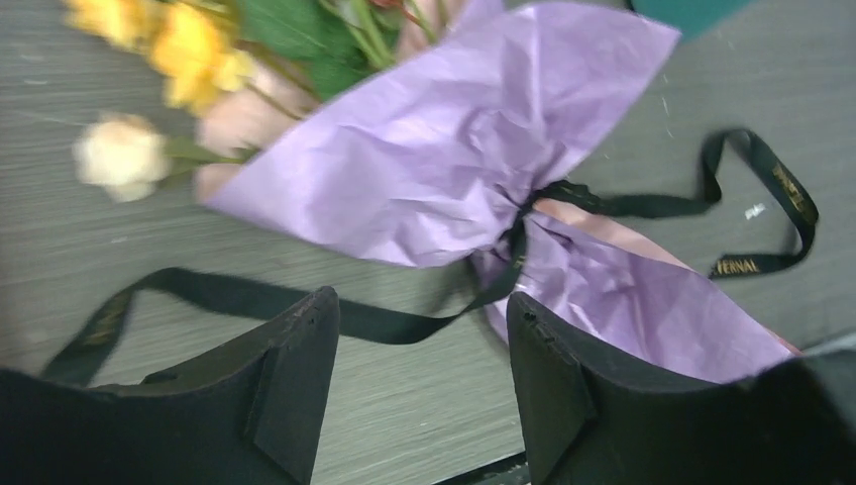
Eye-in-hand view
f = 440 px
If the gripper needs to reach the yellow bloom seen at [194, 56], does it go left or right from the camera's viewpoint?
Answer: left
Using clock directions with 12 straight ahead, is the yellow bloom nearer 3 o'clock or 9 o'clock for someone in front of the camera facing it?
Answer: 3 o'clock
